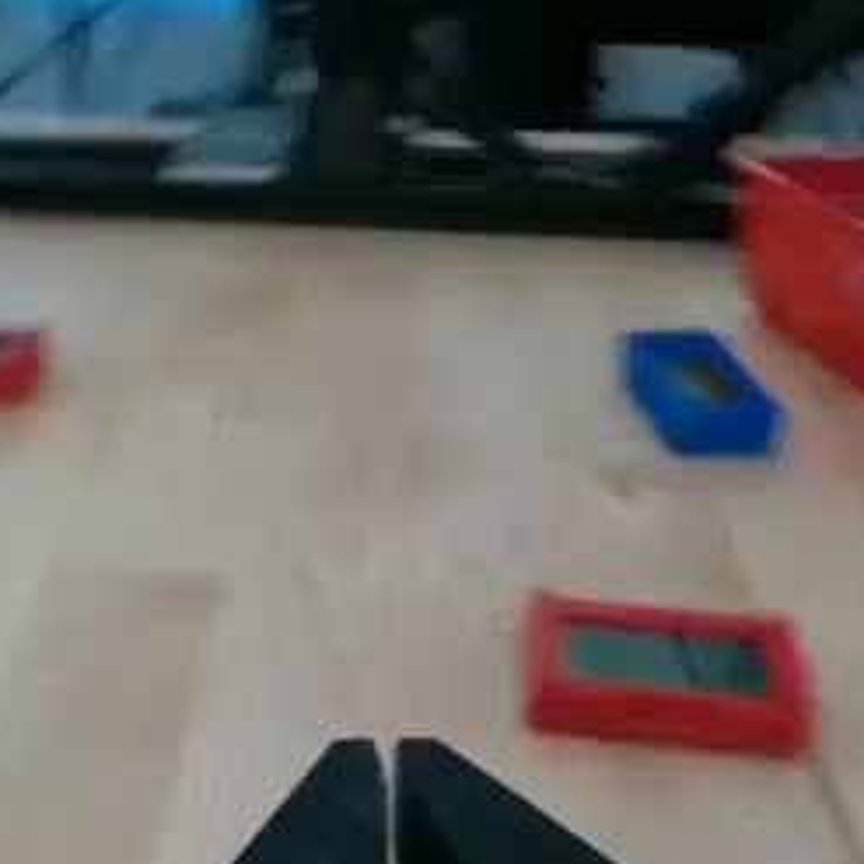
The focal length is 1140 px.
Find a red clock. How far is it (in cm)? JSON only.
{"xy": [648, 673], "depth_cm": 25.6}
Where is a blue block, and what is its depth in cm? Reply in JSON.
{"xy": [718, 425], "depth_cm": 35.5}
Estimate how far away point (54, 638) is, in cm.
28.7
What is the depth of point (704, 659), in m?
0.261
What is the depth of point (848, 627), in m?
0.290
